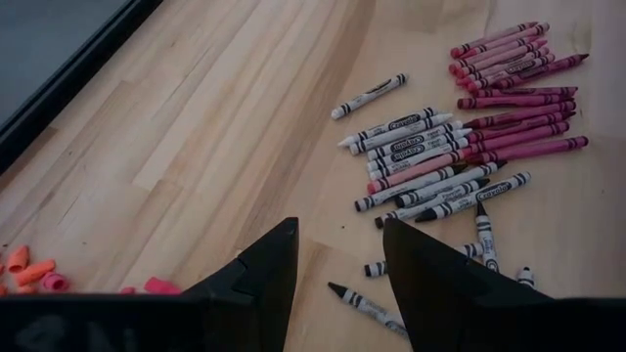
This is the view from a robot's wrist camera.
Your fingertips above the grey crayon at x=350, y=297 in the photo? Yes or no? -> yes
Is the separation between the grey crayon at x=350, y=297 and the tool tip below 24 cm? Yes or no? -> yes
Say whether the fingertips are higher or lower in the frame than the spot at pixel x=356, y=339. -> higher
